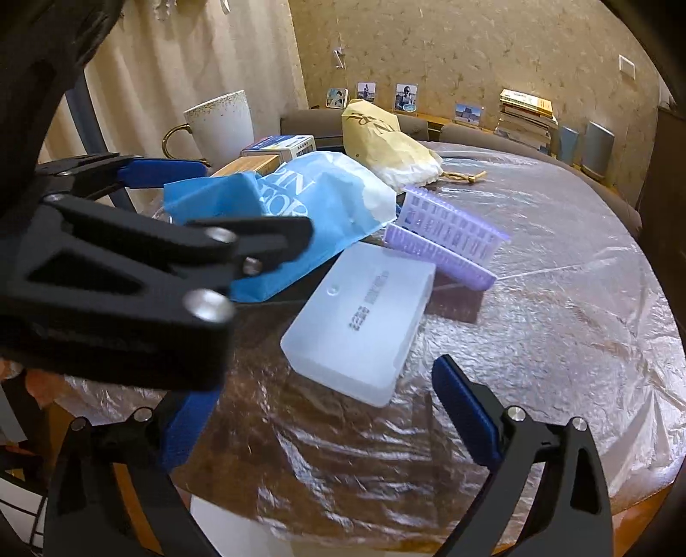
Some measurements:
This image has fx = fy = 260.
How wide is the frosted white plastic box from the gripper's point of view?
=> 5.6 cm
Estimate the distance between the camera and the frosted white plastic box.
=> 12.1 cm
